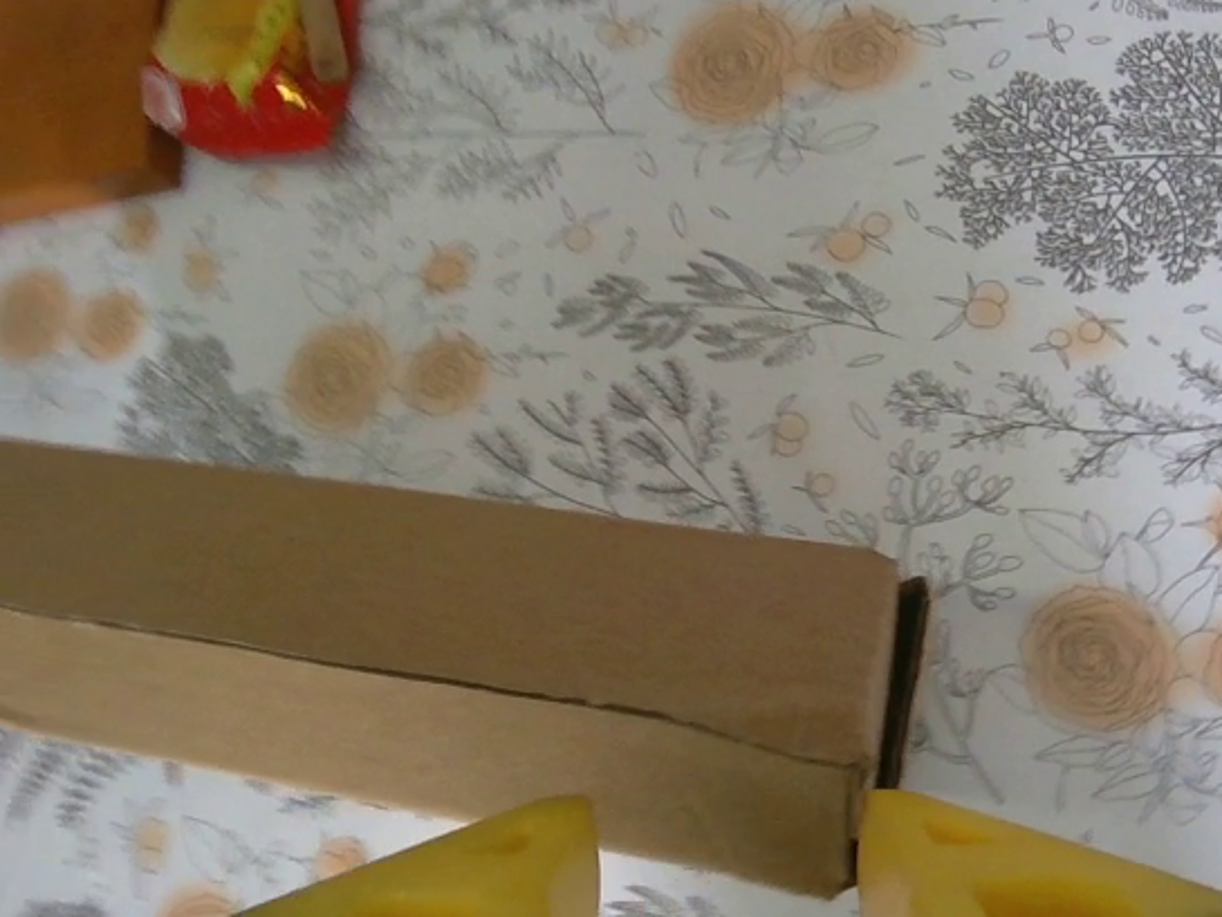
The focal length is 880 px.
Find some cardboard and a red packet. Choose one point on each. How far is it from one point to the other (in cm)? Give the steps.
Cardboard: at (449, 651), depth: about 11.5 cm
Red packet: at (229, 84), depth: about 30.7 cm
Offset in the image plane: about 21.7 cm
Depth offset = 30.7 - 11.5 = 19.2 cm
Straight-line distance = sqrt(offset in the image plane^2 + depth offset^2) = sqrt(21.7^2 + 19.2^2) = 29.0 cm
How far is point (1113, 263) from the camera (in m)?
0.253
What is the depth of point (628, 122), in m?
0.297
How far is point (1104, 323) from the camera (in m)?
0.251
